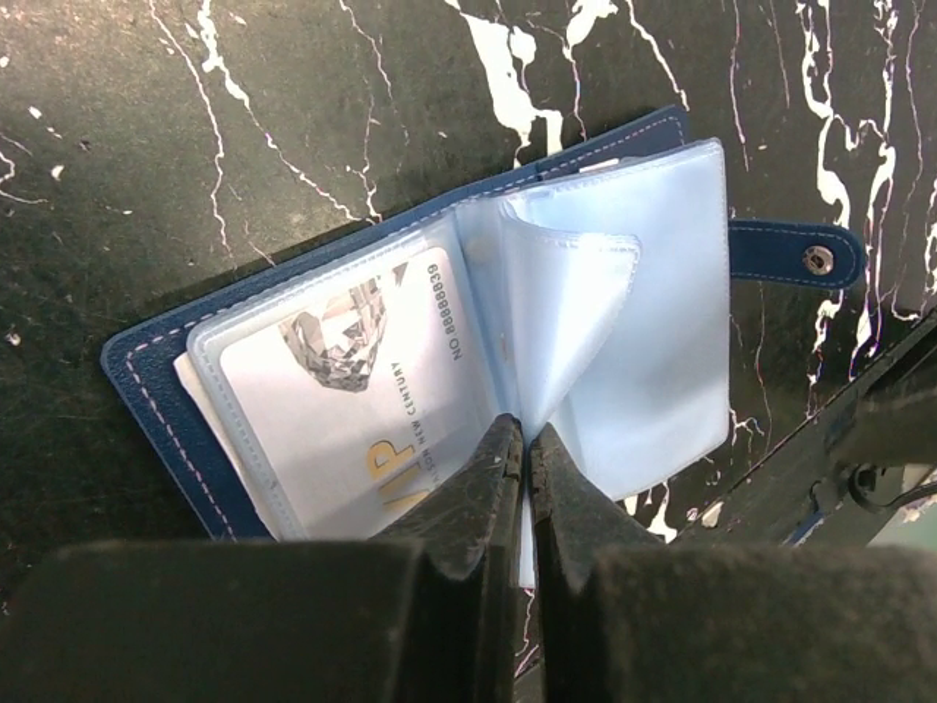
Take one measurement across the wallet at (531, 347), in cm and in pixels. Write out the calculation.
True size ≈ 17.1 cm
Opposite edges: (185, 493), (825, 224)
Size in pixels = sqrt((825 - 185)^2 + (493 - 224)^2) = 694 px
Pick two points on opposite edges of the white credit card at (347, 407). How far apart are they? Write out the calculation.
True size ≈ 5.5 cm
Opposite edges: (256, 444), (481, 355)
Size in pixels = sqrt((481 - 256)^2 + (444 - 355)^2) = 242 px
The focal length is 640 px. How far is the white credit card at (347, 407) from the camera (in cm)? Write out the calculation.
Distance = focal length * true size / size in pixels = 640 * 5.5 / 242 = 14.5 cm
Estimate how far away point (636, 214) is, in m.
0.150
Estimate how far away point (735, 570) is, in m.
0.032
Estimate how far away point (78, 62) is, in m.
0.103
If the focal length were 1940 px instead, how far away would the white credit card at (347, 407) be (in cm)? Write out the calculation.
Distance = focal length * true size / size in pixels = 1940 * 5.5 / 242 = 44.1 cm
